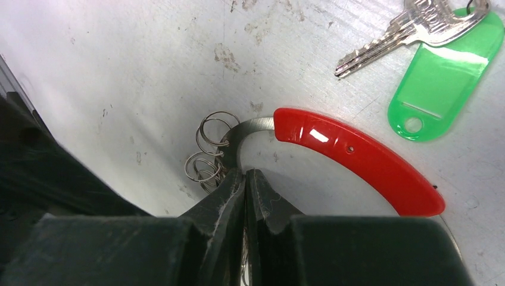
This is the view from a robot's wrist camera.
Prompt: In standard image coordinates, is the x value of the bright green plastic tag located at (446, 70) less than half the image width?
Response: No.

Prompt: A scanner reads this picture one horizontal line at a time, beginning with the top line. Which of the red segment or the bright green plastic tag located at (446, 70) does it reach first?
Response: The bright green plastic tag.

Prompt: With image x growing to the right, if the target is the red segment and the gripper is at the bright green plastic tag located at (446, 70), is the error (target x minus gripper x) negative or positive?
Response: Negative.

